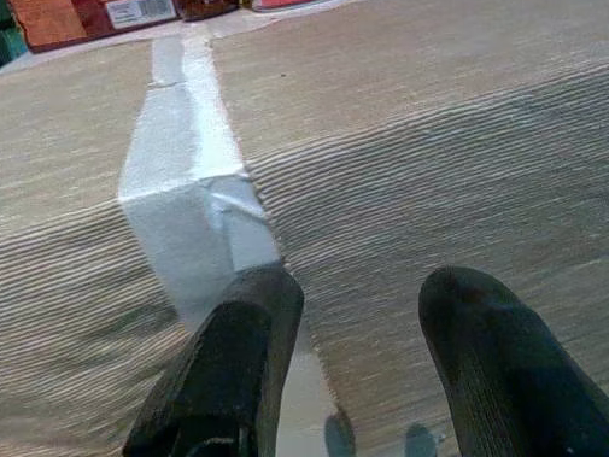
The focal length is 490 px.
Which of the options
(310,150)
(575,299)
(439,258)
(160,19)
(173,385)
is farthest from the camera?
(160,19)

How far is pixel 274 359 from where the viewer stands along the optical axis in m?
0.08

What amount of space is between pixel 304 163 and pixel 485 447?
9.3 cm

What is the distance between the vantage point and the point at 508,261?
0.18m

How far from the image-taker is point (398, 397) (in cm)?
21.6

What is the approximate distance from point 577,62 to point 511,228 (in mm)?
57

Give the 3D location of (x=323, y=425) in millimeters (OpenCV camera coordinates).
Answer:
(9, 91, 226)

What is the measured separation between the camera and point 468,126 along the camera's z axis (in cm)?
14.6

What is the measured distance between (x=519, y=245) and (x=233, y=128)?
11.0cm

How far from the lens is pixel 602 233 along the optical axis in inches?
7.18

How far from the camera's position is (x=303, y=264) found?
0.518 feet

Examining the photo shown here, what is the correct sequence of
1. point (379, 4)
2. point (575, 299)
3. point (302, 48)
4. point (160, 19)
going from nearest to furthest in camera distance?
point (575, 299), point (302, 48), point (379, 4), point (160, 19)

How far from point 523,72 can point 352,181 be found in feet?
0.22

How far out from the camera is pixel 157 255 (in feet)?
0.48

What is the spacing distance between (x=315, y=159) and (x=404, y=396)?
126mm

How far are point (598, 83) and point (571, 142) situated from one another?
0.02 m

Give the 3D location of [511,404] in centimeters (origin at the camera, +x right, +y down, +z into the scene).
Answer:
(2.7, 2.3, 6.2)

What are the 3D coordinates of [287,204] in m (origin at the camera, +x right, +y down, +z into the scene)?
(-0.005, -0.007, 0.147)

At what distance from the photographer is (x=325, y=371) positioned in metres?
0.20

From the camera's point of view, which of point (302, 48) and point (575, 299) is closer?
point (575, 299)

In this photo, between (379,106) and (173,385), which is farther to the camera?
(379,106)

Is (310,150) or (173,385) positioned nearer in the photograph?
(173,385)

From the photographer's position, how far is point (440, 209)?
6.23 inches
